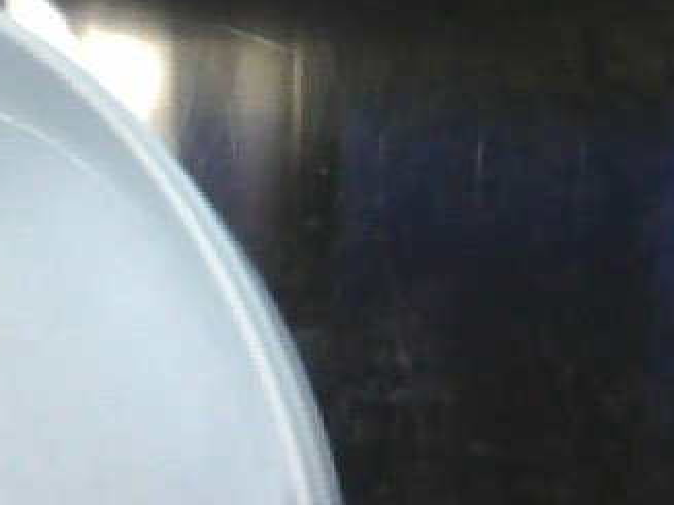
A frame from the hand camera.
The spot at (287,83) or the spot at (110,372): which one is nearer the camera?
spot at (110,372)
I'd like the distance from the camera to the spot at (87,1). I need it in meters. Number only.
0.555
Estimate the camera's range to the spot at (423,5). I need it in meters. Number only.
0.508
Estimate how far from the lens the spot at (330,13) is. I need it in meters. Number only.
0.515
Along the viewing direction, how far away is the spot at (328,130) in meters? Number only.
0.460
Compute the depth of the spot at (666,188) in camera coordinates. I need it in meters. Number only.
0.409
